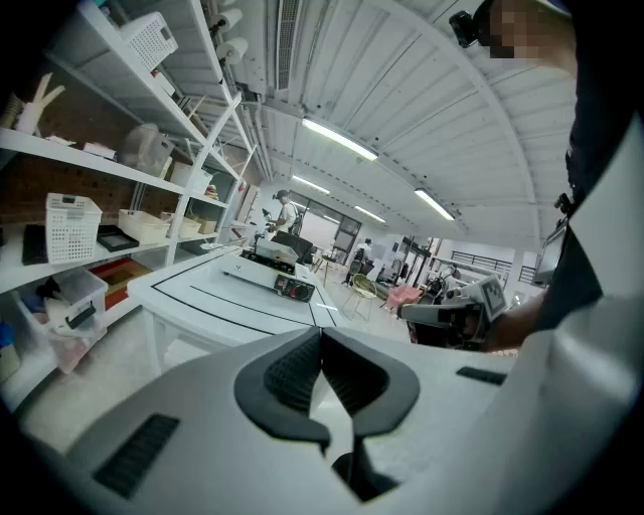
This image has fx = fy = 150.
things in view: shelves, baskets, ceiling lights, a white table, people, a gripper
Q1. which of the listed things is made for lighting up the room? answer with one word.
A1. lights

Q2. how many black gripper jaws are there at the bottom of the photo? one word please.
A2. two

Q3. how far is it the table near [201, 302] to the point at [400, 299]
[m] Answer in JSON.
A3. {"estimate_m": 4.01}

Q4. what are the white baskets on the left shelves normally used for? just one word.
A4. storage

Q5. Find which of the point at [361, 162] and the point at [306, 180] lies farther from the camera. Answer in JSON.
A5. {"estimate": "point at [306, 180]"}

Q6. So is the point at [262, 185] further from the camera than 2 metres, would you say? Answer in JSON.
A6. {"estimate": true}

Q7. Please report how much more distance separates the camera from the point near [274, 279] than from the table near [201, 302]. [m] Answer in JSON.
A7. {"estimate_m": 0.21}

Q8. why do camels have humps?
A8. they store fat in them, which gives them energy when food is scarce.

